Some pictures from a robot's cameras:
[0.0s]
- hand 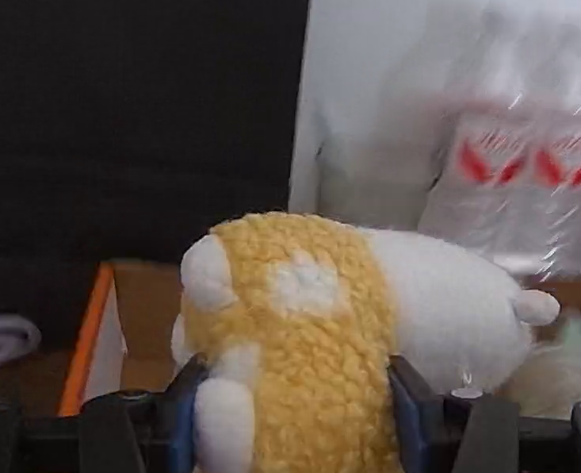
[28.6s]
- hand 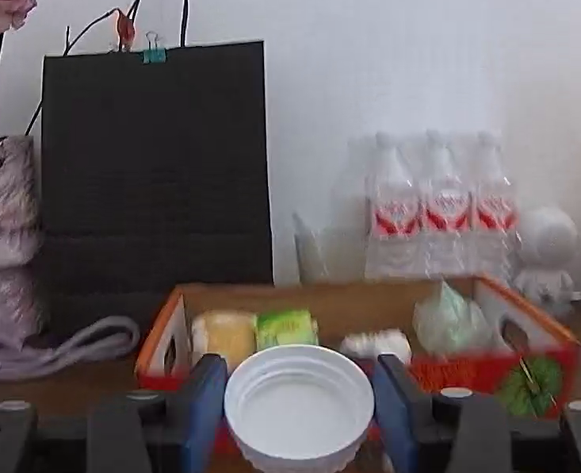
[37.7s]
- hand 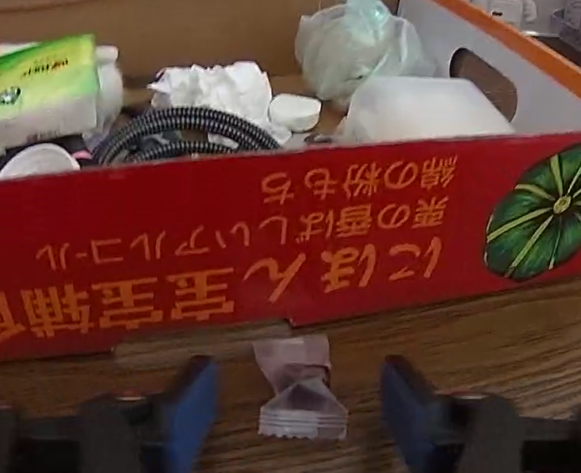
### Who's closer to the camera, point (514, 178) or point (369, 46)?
Point (514, 178)

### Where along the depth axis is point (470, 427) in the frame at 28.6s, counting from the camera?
Approx. 0.090 m

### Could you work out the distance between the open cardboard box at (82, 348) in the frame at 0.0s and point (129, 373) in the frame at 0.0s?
Approx. 0.085 m

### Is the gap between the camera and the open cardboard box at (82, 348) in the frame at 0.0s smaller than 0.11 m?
Nope

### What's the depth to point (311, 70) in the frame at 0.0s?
Approx. 0.400 m

